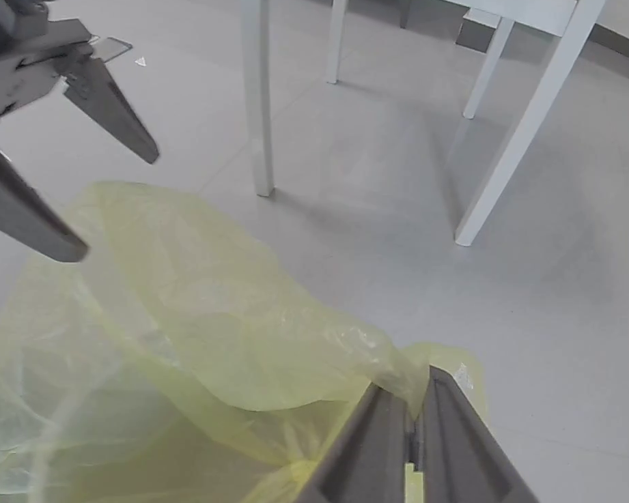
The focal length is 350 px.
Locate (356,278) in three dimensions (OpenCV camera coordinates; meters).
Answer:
(0.057, 0.039, 0.503)

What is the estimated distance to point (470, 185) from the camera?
603 millimetres

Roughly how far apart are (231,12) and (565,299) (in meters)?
1.20

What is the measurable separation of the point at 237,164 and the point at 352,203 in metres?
0.22

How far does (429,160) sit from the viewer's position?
2.093 ft

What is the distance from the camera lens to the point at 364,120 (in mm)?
699

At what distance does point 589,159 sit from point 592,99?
0.38 m

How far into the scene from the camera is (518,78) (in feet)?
2.80

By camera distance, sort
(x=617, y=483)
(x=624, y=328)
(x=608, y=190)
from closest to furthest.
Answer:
(x=617, y=483) < (x=624, y=328) < (x=608, y=190)

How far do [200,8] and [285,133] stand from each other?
71.6 cm

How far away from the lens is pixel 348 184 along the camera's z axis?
60.0cm

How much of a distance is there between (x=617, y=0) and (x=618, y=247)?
4.716ft

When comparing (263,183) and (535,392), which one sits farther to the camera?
(263,183)

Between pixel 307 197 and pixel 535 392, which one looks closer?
pixel 535 392

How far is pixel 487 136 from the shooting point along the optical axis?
69.0 cm

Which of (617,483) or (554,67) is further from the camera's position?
(617,483)

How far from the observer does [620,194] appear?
59.9 centimetres

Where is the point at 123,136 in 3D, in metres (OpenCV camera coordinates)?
(-0.123, -0.067, 0.211)

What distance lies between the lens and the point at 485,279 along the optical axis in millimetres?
497

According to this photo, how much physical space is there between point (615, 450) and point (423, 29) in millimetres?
1227

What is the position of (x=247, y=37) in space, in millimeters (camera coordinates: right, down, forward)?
(-87, -236, 364)

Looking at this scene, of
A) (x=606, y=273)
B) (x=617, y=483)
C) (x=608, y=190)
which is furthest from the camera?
(x=608, y=190)

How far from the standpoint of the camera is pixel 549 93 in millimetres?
292
